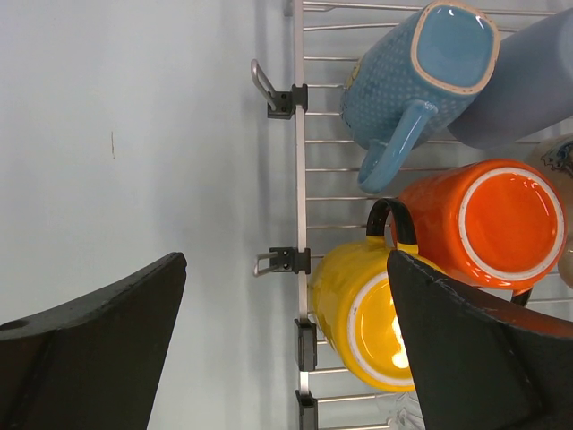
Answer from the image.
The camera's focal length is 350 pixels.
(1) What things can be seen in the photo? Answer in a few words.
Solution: Mugs, a wire rack, gripper fingers
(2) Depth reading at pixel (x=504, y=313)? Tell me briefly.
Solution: Around 80 millimetres.
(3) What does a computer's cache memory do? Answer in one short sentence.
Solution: It keeps often-used data close at hand so the processor can get it quickly.
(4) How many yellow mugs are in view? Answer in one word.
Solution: One
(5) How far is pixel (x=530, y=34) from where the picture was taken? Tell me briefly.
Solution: Approximately 217 millimetres.
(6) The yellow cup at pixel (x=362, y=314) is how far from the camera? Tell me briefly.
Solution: 197 millimetres.
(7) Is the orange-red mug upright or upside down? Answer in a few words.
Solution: Upside down
